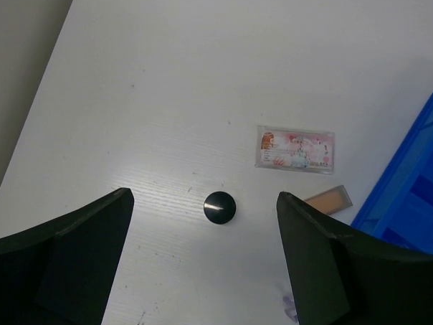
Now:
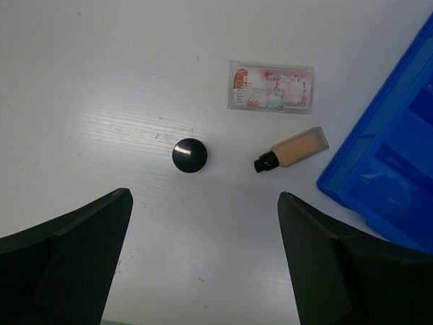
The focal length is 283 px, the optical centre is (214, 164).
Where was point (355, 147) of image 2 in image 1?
[379, 205]
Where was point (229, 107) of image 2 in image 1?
[256, 165]
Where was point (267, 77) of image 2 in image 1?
[291, 140]
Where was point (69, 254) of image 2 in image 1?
on the gripper
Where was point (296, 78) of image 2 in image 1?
[318, 141]
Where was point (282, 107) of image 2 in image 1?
[305, 166]
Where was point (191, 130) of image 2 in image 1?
[221, 184]
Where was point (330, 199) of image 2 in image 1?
hidden
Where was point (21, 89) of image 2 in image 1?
[76, 144]
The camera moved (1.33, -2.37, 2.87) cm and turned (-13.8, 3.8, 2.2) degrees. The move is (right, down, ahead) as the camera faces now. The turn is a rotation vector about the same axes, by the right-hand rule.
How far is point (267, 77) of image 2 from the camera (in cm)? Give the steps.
Same point in image 1: (291, 140)
Lens distortion: small
Without the rotation = (291, 140) rotated by (13.8, -3.8, -2.2) degrees = (272, 67)
Disparity in y = 67 - 77 = -10 px
Pixels from centre = 67 - 164 = -97 px
Depth = (focal length * move down - pixels from centre * move ahead) / disparity = (283 * (-2.37) - (-97) * 2.87) / (-10) = (-670.71 - (-278.39)) / (-10) = -392.32 / (-10) = 39.2 cm
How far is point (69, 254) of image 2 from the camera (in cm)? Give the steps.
Same point in image 1: it moves with the camera, so can't triangulate
Estimated depth ≈ 8.7 cm
